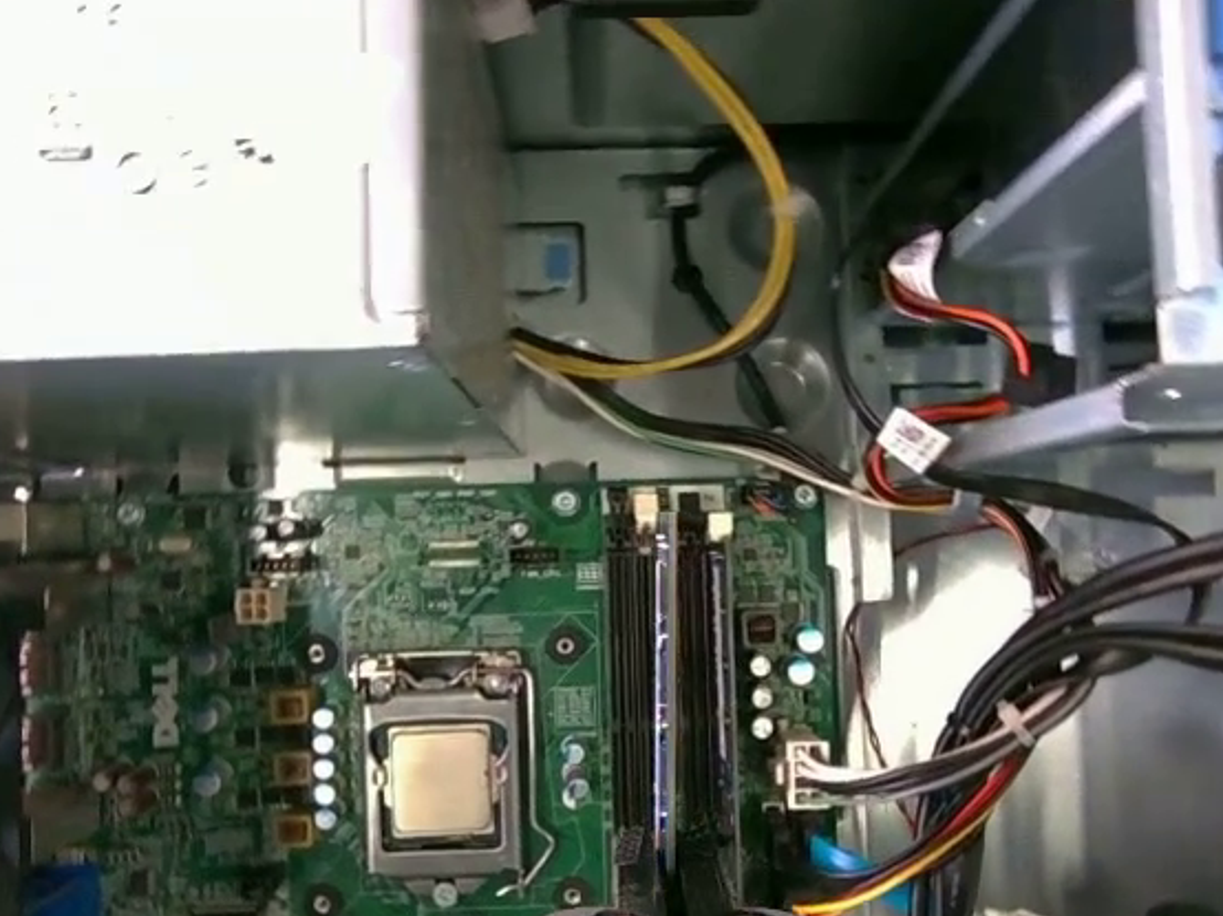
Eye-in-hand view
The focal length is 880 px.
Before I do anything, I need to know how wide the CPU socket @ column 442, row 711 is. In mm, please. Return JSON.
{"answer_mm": 45}
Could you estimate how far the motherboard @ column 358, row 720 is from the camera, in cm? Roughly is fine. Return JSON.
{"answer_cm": 26}
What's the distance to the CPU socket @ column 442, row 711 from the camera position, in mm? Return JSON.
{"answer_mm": 258}
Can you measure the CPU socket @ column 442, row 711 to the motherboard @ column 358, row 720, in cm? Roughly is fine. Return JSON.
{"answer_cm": 3}
